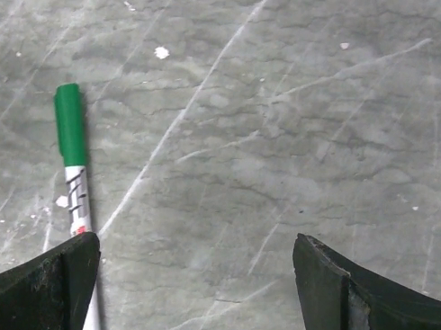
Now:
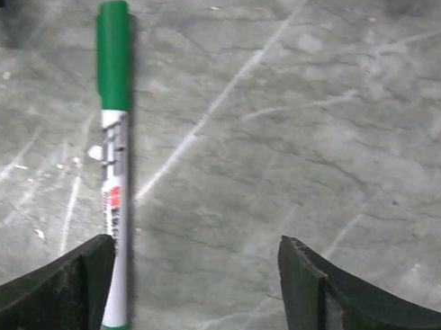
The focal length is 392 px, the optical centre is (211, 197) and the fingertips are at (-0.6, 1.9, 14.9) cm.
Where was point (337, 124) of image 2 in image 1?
[248, 157]
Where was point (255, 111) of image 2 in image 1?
[185, 155]
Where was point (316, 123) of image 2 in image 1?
[232, 158]
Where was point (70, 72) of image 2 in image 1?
[36, 140]
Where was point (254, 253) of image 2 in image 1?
[200, 266]
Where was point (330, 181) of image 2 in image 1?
[250, 201]
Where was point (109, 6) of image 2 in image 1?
[63, 88]
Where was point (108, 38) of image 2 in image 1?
[65, 111]
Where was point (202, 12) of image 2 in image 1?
[136, 85]
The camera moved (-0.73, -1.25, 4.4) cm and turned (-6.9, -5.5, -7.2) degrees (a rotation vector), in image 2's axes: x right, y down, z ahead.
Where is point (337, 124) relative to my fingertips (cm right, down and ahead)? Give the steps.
Match in image 1: (248, 157)
Lens distortion: small
Corrected for the turn = (248, 157) rotated by (6.9, 5.5, 7.2) degrees = (295, 115)
Disparity in x = 295 - 337 = -42 px
Pixels from centre = 295 - 211 = 84 px
Depth = (focal length × move right - pixels from centre × move ahead) / disparity = (392 × (-0.73) - 84 × 4.4) / (-42) = (-286.16 - 369.6) / (-42) = -655.76 / (-42) = 15.6 cm
Right of the camera = (x - centre x) × depth / focal length = (337 - 211) × 15.6 / 392 = 5.0 cm
Down from the camera = (y - centre y) × depth / focal length = (124 - 197) × 15.6 / 392 = -2.9 cm
Offset = (right, down, depth) - fingertips = (5.0, -2.9, 15.6) - (-0.6, 1.9, 14.9) = (5.6, -4.8, 0.7) cm
Is that point where the fingertips would close? no
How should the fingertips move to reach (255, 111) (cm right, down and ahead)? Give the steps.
Match in image 1: (185, 155)
Lens distortion: small
Corrected for the turn = (185, 155) rotated by (6.9, 5.5, 7.2) degrees = (231, 106)
Disparity in x = 231 - 255 = -24 px
Pixels from centre = 231 - 211 = 20 px
Depth = (focal length × move right - pixels from centre × move ahead) / disparity = (392 × (-0.73) - 20 × 4.4) / (-24) = (-286.16 - 88) / (-24) = -374.16 / (-24) = 15.6 cm
Right of the camera = (x - centre x) × depth / focal length = (255 - 211) × 15.6 / 392 = 1.8 cm
Down from the camera = (y - centre y) × depth / focal length = (111 - 197) × 15.6 / 392 = -3.4 cm
Offset = (right, down, depth) - fingertips = (1.8, -3.4, 15.6) - (-0.6, 1.9, 14.9) = (2.4, -5.3, 0.7) cm
Is that point where the fingertips would close? no
